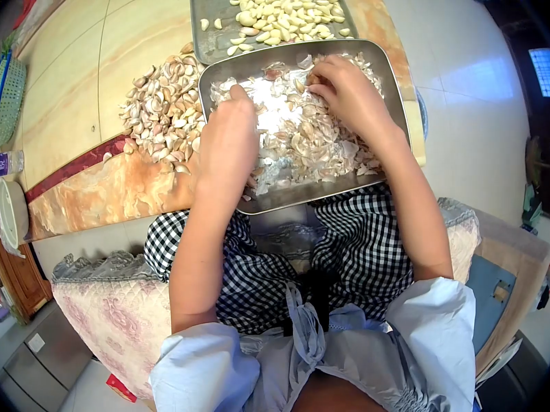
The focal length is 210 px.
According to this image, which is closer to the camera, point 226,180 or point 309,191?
point 226,180

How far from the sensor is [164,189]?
285mm

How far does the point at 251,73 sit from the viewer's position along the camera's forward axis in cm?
24.4

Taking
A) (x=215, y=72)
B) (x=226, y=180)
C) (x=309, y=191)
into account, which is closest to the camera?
(x=226, y=180)

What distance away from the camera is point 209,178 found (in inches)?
7.12

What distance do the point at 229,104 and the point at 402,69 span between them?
0.976 feet

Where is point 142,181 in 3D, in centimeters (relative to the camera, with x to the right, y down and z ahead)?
(-20.4, -3.8, 28.0)

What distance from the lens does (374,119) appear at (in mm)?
189

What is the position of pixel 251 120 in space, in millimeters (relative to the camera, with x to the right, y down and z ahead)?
(-22, -82, 190)

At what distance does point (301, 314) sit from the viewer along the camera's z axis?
27.8 cm

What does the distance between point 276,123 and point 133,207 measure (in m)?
0.261

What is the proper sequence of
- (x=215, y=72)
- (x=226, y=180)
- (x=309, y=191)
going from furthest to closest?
(x=309, y=191), (x=215, y=72), (x=226, y=180)

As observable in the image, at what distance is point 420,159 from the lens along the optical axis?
292 millimetres

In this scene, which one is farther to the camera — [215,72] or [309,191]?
[309,191]

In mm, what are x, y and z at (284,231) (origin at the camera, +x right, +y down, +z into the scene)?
(28, 77, 637)

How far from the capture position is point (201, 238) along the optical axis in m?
0.204

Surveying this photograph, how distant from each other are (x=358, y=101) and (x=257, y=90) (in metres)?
0.137

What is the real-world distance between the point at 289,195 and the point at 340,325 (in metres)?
0.271

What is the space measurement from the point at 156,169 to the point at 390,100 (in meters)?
0.357

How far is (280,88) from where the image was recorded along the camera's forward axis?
25.4 cm

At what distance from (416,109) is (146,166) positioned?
1.460 ft

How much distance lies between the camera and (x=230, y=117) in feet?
0.598
